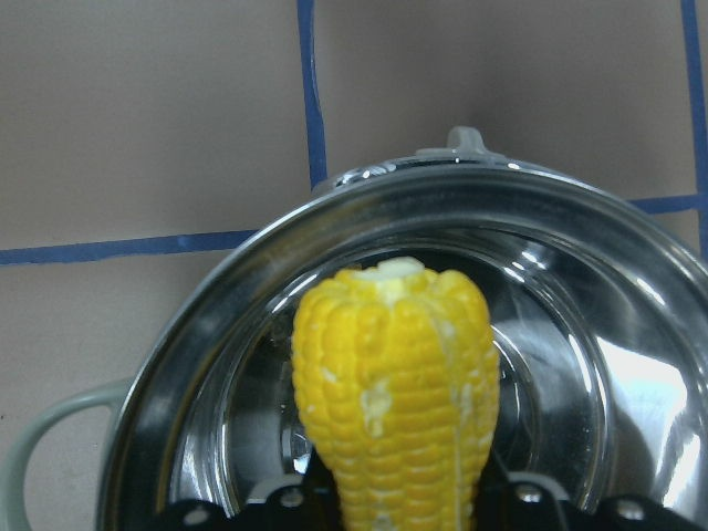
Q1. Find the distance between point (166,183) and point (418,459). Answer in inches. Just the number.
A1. 8.6

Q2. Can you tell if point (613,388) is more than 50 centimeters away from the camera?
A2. No.

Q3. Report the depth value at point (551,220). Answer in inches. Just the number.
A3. 7.0

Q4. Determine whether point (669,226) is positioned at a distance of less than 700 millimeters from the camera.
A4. Yes.

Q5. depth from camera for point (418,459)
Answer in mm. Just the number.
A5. 120

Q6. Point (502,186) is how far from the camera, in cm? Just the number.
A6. 16.8

